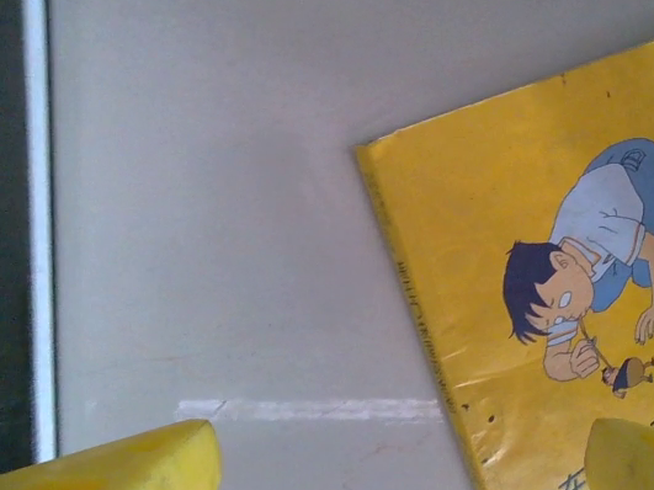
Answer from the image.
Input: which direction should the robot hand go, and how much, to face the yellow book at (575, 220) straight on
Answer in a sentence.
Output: The in-plane displacement between the gripper axis and the yellow book at (575, 220) amounts to 61 mm right and 12 mm up.
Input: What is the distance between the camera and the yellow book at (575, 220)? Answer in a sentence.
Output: In camera coordinates, the yellow book at (575, 220) has a depth of 170 mm.
